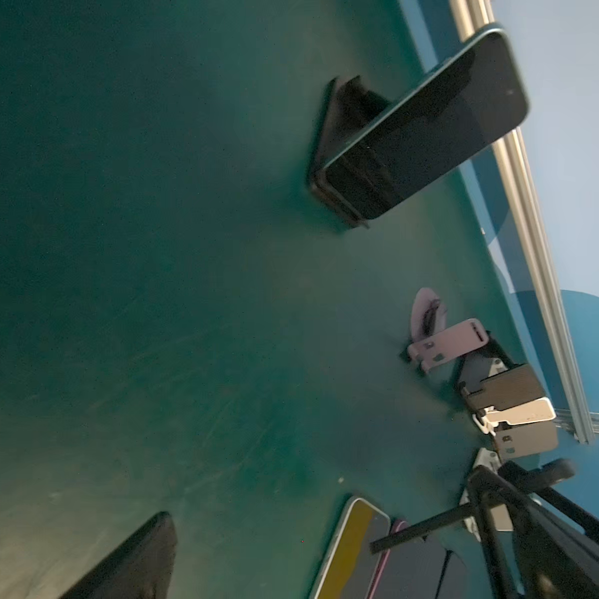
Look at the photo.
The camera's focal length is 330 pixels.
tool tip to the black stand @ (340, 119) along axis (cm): 30
